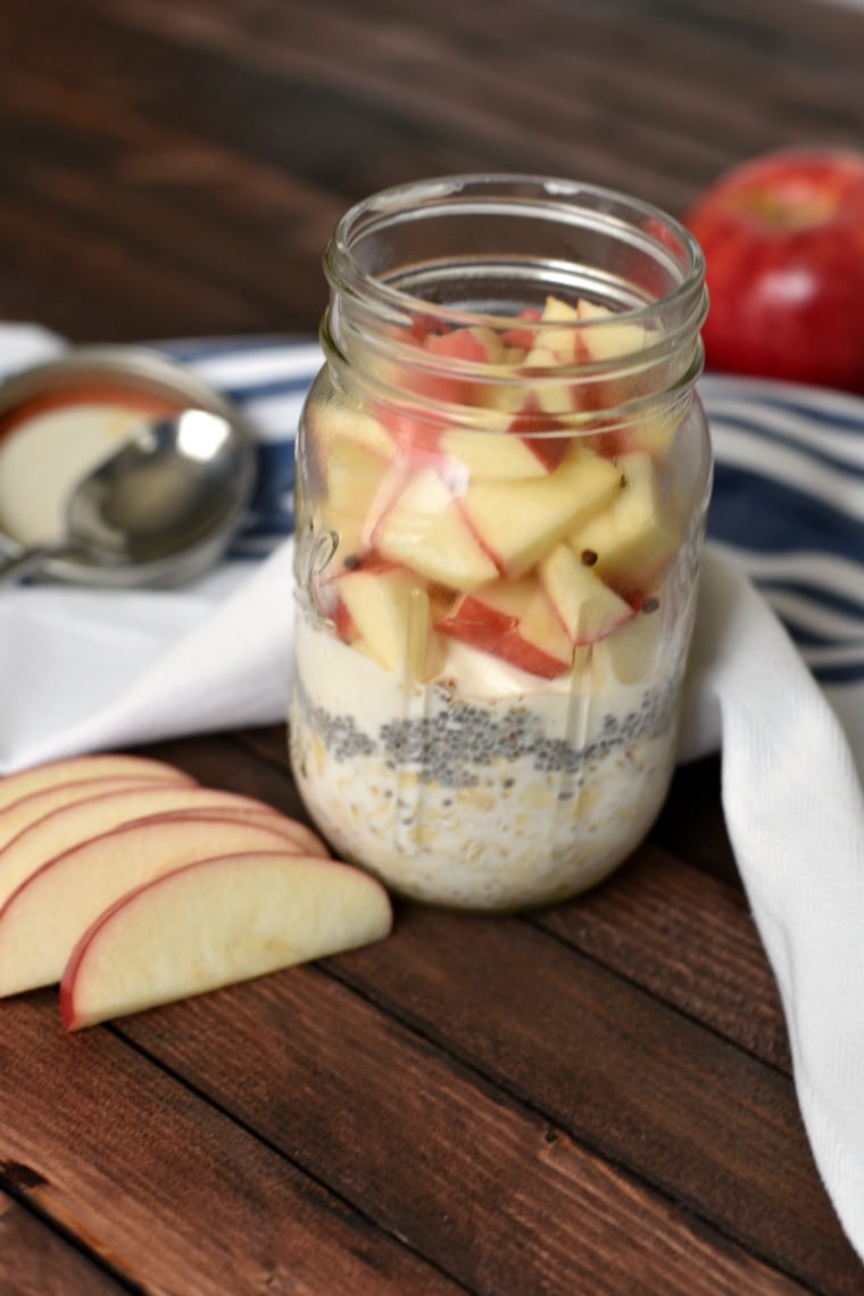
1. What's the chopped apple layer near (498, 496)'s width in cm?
7.8 cm
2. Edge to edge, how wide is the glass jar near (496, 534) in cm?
7.5 cm
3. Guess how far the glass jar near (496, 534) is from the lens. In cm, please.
46.0 cm
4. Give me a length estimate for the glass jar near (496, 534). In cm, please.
13.8 cm
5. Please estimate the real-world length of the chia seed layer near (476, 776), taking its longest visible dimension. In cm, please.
7.3 cm
